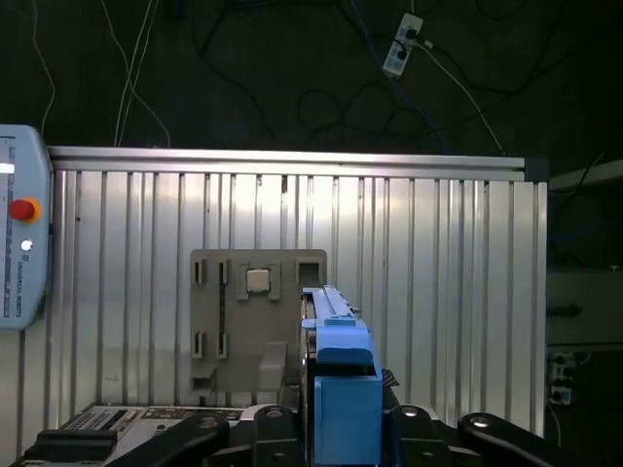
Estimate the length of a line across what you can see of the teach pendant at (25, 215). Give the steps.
True size ≈ 29.0 cm
Opposite edges: (25, 125), (25, 327)
Apparent size = 327 − 125 = 202 px
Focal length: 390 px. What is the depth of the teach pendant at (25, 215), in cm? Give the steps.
Depth = focal length × true size ÷ apparent size = 390 × 29.0 ÷ 202 = 56.0 cm
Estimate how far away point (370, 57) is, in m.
1.436
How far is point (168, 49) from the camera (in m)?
1.433
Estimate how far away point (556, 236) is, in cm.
144.6
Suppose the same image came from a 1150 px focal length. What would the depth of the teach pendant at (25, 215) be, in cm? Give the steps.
Depth = focal length × true size ÷ apparent size = 1150 × 29.0 ÷ 202 = 165.1 cm
